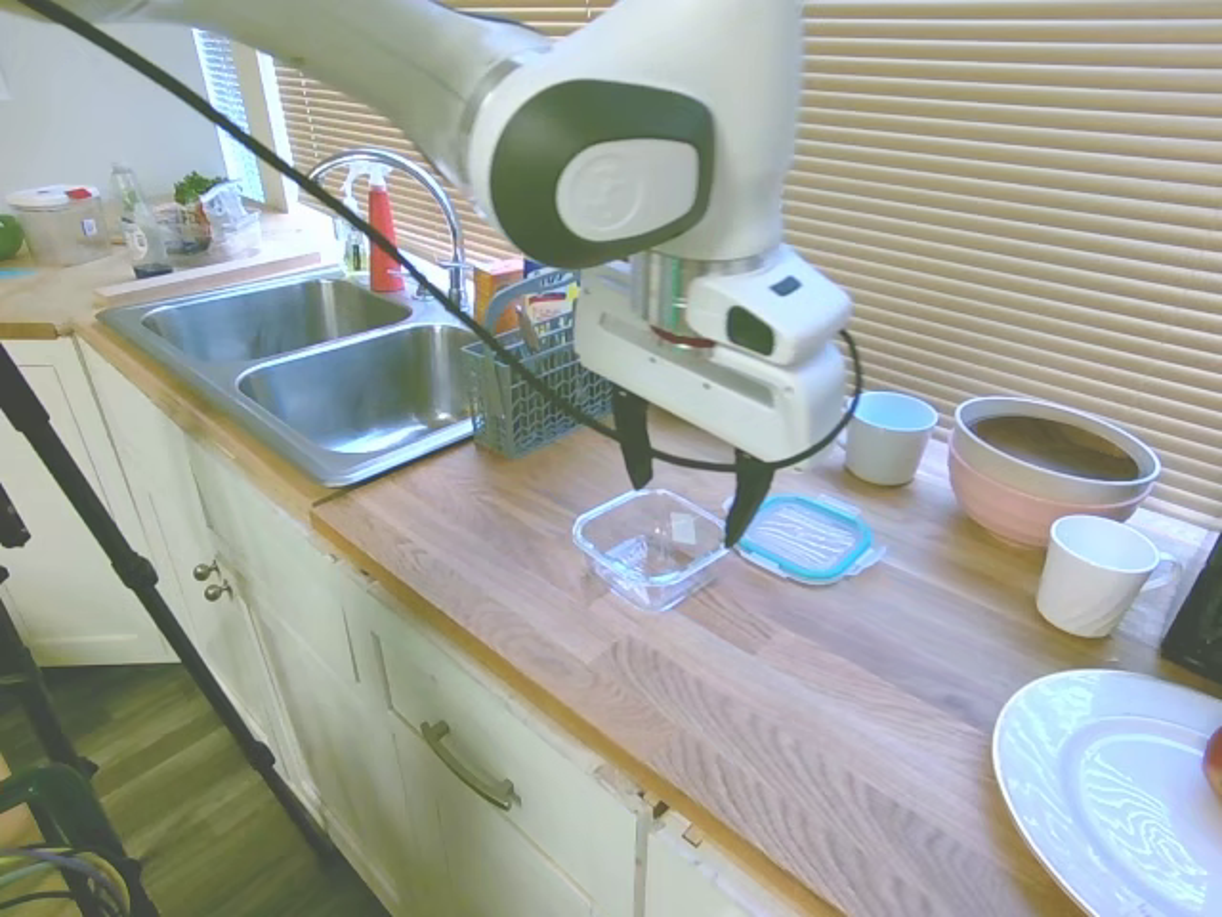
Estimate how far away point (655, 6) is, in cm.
32.8
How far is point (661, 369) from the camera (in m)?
0.486
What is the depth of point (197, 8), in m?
0.305
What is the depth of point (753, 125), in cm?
35.8
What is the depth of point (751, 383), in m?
0.440
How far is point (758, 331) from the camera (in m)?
0.395
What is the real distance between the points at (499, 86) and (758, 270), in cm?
16.6
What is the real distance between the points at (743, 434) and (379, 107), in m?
0.275
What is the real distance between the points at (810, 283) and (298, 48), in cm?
28.4
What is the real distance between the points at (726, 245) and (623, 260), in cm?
10.5
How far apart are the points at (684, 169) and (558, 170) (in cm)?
6.2
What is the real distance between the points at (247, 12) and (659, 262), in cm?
22.2
